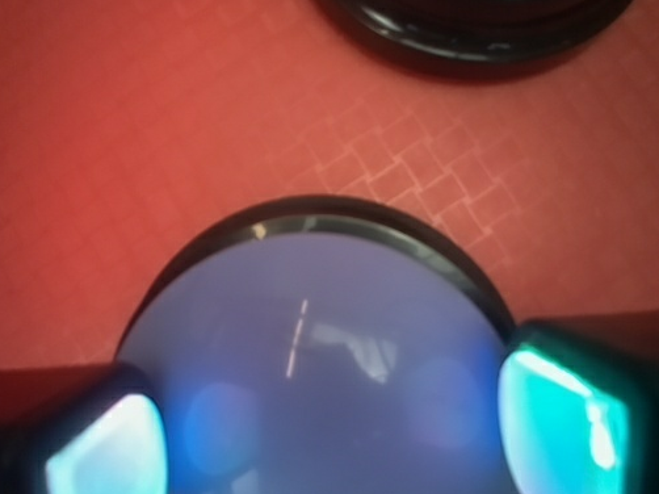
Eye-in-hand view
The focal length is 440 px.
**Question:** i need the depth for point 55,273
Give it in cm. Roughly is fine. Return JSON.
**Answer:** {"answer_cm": 10}

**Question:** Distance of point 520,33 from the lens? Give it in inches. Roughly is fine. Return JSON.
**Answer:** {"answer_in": 3}

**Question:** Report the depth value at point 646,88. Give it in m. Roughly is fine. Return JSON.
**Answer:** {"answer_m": 0.10}

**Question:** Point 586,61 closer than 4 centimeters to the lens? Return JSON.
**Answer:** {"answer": false}

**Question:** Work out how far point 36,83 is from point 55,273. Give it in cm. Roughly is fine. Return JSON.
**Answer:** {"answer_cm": 5}

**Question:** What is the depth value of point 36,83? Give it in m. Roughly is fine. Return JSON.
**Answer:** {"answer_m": 0.10}

